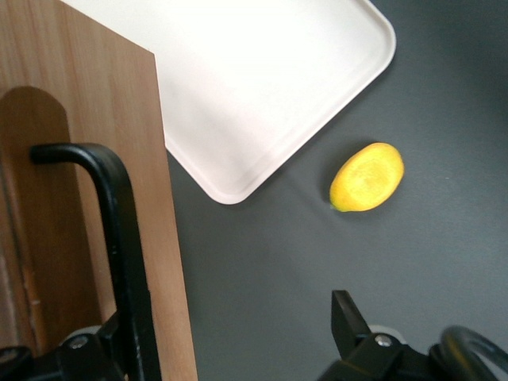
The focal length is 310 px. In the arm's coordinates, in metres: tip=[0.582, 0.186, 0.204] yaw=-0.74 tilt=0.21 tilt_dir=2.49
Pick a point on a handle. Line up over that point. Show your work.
Handle: pixel (120, 239)
Going straight down, the gripper lands at: (288, 207)
Gap right in the image ≈ -0.030 m
Gap up in the image ≈ 0.043 m, ignoring height (the point only appears below the landing spot because of the viewpoint)
Image right, in the arm's axes = (cos(yaw), sin(yaw)) = (cos(-0.74), sin(-0.74)) = (0.738, -0.674)
Image up, in the arm's axes = (-sin(yaw), cos(yaw)) = (0.674, 0.738)
Move = gap right × image right + gap up × image up = -0.030 × (0.738, -0.674) + 0.043 × (0.674, 0.738) = (0.007, 0.052) m
Target = tip + move = (0.582, 0.186) + (0.007, 0.052) = (0.589, 0.238) m
Distance to move = √(0.007² + 0.052²) = 0.052 m
Lined up before moving (within 0.02 m)? 0.052 ≥ 0.02, so no
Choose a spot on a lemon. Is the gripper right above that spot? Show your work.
Lemon: pixel (367, 177)
Going straight down, the gripper lands at: (288, 207)
Gap right in the image ≈ 0.085 m
Gap up in the image ≈ 0.041 m
Image right, in the arm's axes = (cos(yaw), sin(yaw)) = (cos(-0.74), sin(-0.74)) = (0.738, -0.674)
Image up, in the arm's axes = (-sin(yaw), cos(yaw)) = (0.674, 0.738)
Move = gap right × image right + gap up × image up = 0.085 × (0.738, -0.674) + 0.041 × (0.674, 0.738) = (0.090, -0.027) m
Target = tip + move = (0.582, 0.186) + (0.090, -0.027) = (0.672, 0.159) m
Distance to move = √(0.090² + (-0.027)²) = 0.094 m
Lined up (within 0.02 m)? 0.094 ≥ 0.02, so no
